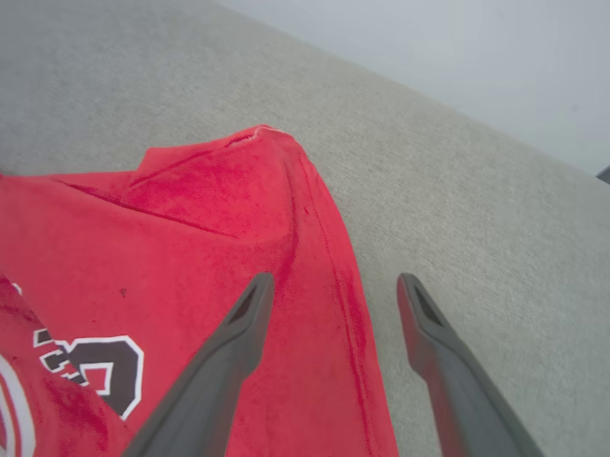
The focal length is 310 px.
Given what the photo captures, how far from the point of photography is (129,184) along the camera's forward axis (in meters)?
0.235

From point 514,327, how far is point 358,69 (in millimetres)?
287

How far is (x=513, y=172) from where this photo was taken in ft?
0.912

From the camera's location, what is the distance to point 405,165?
268 mm

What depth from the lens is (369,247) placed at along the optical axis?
0.759 feet

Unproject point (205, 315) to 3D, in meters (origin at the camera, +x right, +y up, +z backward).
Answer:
(-0.059, -0.053, -0.195)

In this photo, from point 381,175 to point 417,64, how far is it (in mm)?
295

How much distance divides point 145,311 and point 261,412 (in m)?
0.090

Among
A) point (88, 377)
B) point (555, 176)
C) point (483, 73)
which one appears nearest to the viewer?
point (88, 377)

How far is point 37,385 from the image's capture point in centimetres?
18.4

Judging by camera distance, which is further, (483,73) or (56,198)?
(483,73)

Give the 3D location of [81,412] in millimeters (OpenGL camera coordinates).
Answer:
(-123, -102, -180)

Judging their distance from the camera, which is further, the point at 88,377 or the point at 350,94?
the point at 350,94

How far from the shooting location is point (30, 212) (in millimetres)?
218

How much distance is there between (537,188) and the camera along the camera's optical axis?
272 millimetres

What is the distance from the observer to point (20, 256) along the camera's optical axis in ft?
0.676

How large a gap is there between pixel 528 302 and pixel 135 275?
0.271 m

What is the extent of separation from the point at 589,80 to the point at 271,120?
1.287ft

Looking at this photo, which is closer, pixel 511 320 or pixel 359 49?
pixel 511 320

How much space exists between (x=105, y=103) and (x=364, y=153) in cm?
23.0

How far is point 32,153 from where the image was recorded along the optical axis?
26.5cm

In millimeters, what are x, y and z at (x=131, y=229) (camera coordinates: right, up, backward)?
(-112, -1, -215)

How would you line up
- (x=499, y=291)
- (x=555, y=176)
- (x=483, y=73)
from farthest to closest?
(x=483, y=73) → (x=555, y=176) → (x=499, y=291)
